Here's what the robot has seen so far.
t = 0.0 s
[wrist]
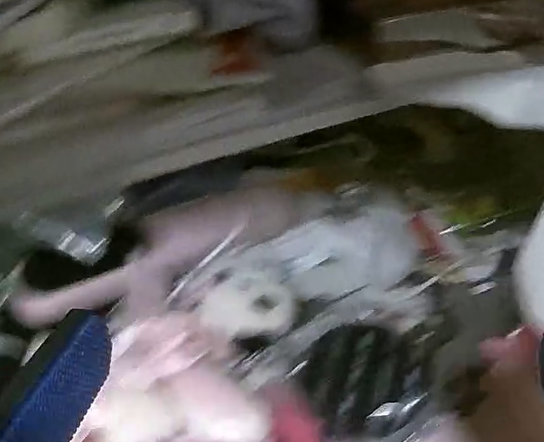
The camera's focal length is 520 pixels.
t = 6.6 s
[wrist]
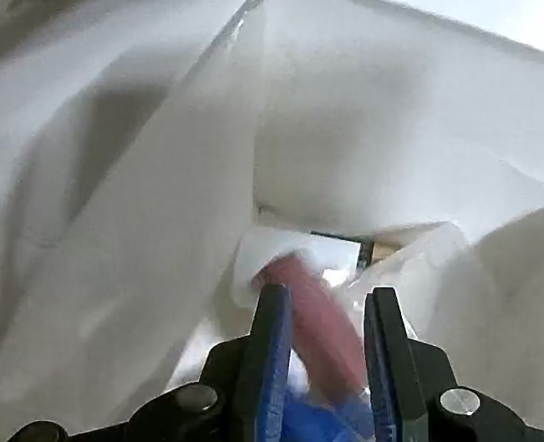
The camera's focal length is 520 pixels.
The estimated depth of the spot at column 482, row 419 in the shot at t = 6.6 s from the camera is 7.3 cm.
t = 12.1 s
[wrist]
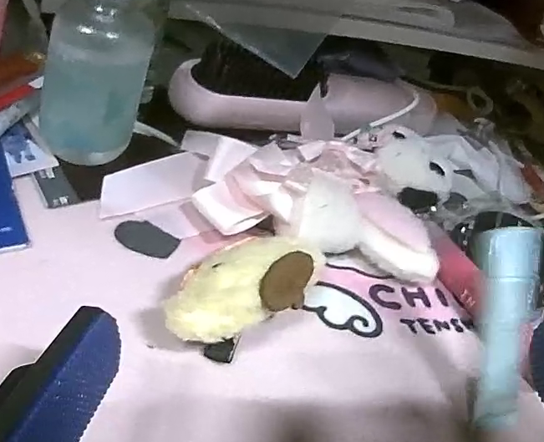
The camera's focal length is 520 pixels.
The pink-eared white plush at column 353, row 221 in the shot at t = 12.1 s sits 22.5 cm from the camera.
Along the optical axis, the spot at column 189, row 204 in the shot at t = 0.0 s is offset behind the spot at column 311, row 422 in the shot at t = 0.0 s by 10.8 cm.
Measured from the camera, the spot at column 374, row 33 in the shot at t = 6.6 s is 15.4 cm away.
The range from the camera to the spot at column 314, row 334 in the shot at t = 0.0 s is 27.6 cm.
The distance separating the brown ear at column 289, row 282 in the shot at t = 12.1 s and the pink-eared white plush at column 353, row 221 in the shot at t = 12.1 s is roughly 5.9 cm.
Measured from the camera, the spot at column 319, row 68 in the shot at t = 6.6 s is 17.3 cm away.
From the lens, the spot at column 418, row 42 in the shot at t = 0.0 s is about 34.5 cm away.
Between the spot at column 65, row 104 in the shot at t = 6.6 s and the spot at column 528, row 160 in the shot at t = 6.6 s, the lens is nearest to the spot at column 65, row 104 in the shot at t = 6.6 s.
